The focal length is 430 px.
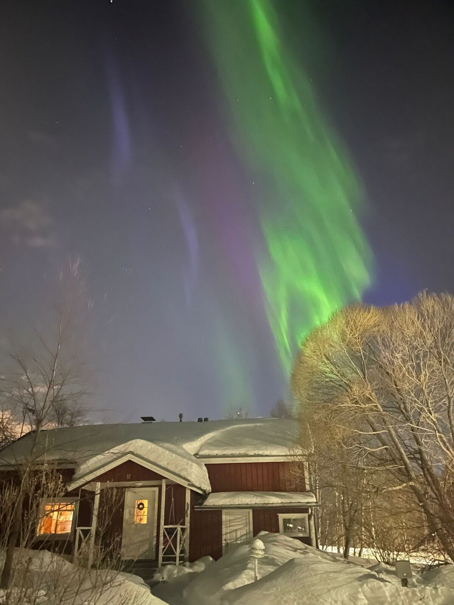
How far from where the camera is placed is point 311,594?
29.1 ft

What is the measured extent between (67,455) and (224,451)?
22.9ft

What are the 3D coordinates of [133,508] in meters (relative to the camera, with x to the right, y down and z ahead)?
(-3.91, 8.62, 18.11)

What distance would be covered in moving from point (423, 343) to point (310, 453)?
22.5 feet

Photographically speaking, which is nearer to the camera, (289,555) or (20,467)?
(20,467)

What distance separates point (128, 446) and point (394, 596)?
1148 cm

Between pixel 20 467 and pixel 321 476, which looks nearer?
pixel 20 467

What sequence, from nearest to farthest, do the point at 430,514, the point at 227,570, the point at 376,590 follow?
the point at 376,590 < the point at 227,570 < the point at 430,514

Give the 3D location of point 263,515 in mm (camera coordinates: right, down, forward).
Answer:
(1479, 8728, 17688)

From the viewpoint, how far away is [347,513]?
2211cm

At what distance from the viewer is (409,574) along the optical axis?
9039 mm

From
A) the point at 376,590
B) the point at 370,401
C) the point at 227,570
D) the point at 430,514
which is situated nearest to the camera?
the point at 376,590

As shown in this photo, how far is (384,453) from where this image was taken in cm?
1975

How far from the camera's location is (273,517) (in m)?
17.6

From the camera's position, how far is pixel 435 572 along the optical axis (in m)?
9.57

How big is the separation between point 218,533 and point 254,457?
336cm

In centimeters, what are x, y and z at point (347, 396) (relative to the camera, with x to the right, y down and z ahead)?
(511, 400, 1838)

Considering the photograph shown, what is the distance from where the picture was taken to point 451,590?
28.1 ft

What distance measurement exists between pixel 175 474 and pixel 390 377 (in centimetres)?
942

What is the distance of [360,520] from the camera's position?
72.1 feet

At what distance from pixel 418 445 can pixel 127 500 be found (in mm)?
11914

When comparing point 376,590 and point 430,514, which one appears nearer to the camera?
point 376,590

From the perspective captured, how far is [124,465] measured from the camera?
1745 centimetres
